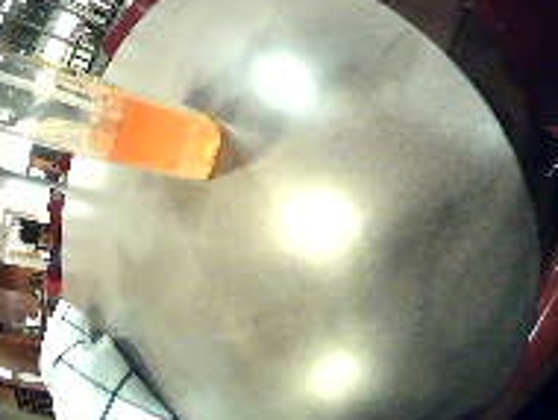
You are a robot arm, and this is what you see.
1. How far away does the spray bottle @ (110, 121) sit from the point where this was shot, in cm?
6.7
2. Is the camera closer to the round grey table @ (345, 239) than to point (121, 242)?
Yes.
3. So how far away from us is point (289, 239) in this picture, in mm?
95
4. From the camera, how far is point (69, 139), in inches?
2.4
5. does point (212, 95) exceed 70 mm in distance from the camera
Yes.
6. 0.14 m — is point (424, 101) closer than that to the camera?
Yes.
